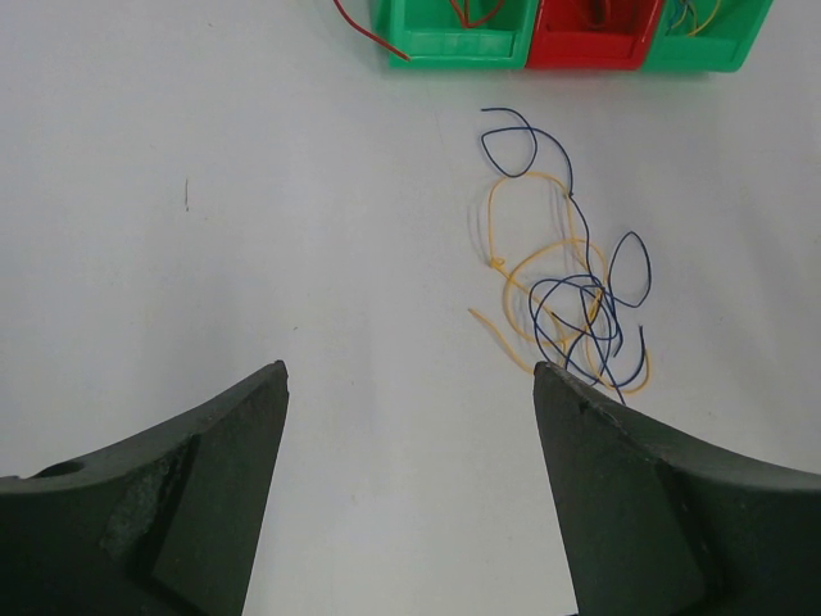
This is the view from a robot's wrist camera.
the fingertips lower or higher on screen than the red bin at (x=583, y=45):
lower
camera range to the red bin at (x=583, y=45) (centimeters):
43.2
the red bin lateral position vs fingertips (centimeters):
right by 14.9
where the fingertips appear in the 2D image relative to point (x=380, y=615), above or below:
above
